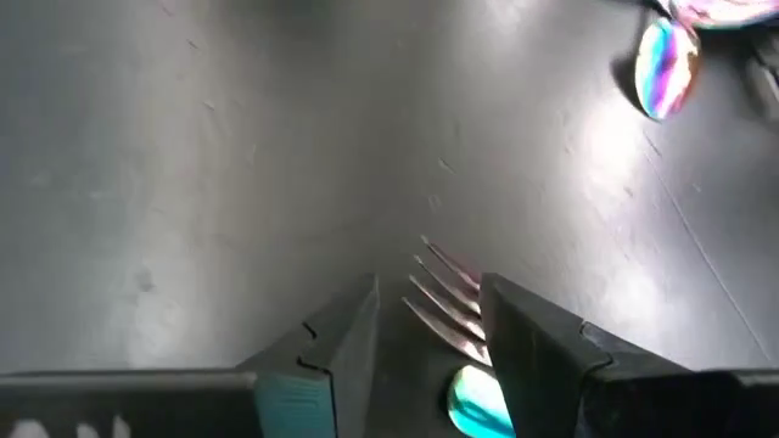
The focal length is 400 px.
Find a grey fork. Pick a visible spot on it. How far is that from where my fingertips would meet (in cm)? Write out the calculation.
Where the fingertips would meet: pixel (430, 291), depth ≈ 11.0 cm
Grey fork: pixel (460, 333), depth ≈ 13.0 cm
Forward = object depth − fingertip depth = 13.0 − 11.0 = 2.0 cm
Right of the fingertips ≈ 1.2 cm
Down from the fingertips ≈ 1.8 cm
Total distance = √(forward² + right² + down²) = √(2.0² + 1.2² + 1.8²) = 2.9 cm
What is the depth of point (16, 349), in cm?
9.8
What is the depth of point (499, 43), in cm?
18.7
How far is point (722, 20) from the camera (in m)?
0.22
